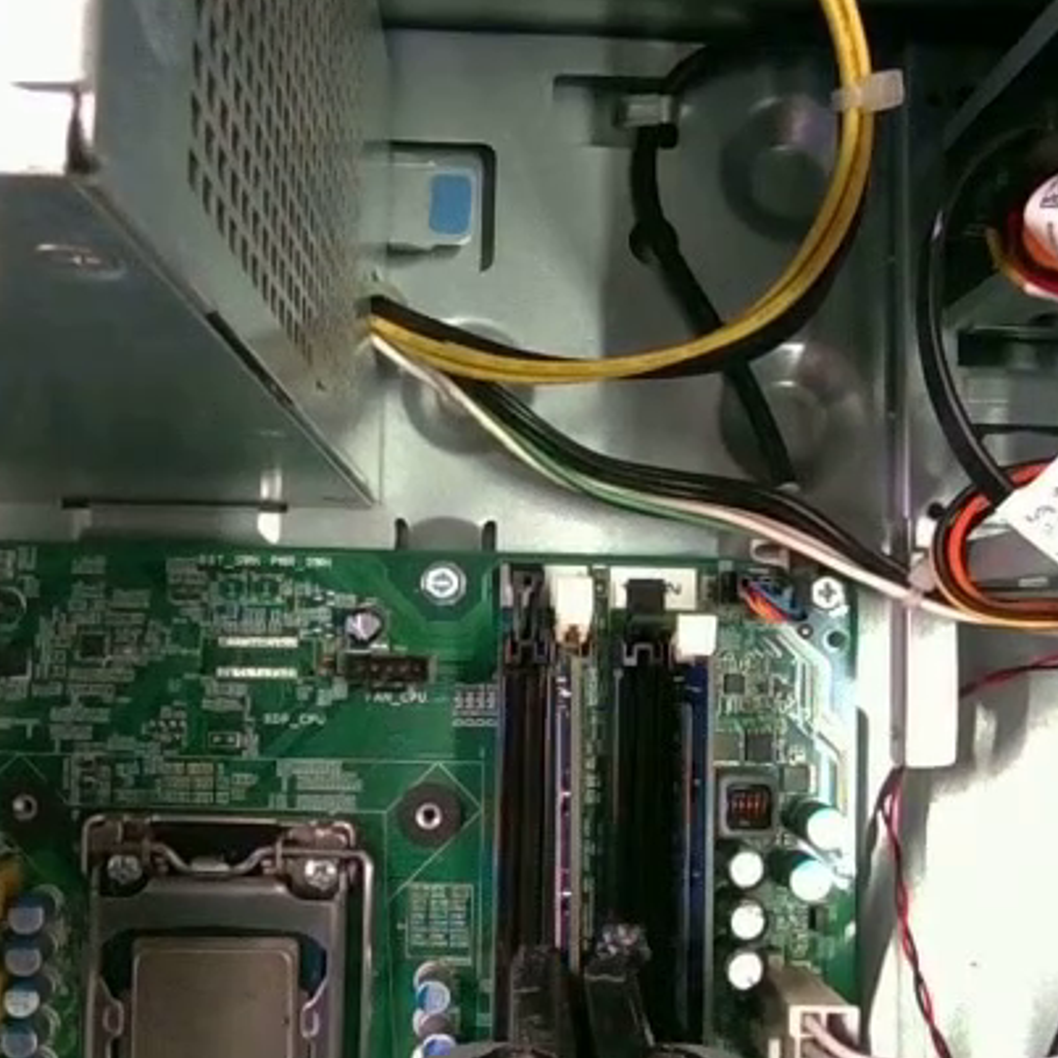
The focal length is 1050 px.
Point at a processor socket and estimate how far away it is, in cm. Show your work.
Position in the image: (209, 1019)
Edges: (130, 1031), (298, 1031)
Size in pixels = 298 - 130 = 168 px
Physical size ≈ 3.0 cm
Distance from the camera = focal length × physical size / size in pixels = 1050 × 3.0 / 168 = 18.8 cm
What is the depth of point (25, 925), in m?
0.184
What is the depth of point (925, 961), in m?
0.207
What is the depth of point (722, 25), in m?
0.209
